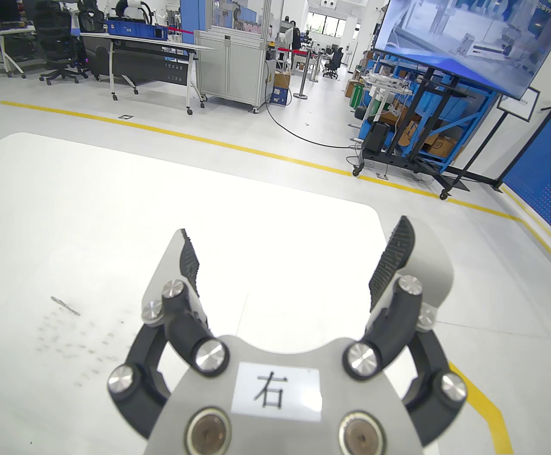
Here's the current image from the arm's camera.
Are the camera and point (449, 56) separated by more than 80 centimetres?
Answer:
yes
Point (469, 308) is it farther from camera than point (278, 81)?
Answer:
no
Depth check: which is nearer the camera, point (491, 357) or point (469, 293)?
Answer:
point (491, 357)
What is the distance between the camera and point (86, 96) (centimetres)? Digits only.
Answer:
251
How far away does point (80, 42) sit from the point where this was shot (centimetres)? Digits only.
Answer:
272
Tell me how far it is between point (469, 293) and point (278, 81). In centimetres, please. Digits only.
Answer:
395
Please estimate how far point (86, 96) lies from point (469, 308). In centimetres, please. Digits only.
Answer:
451
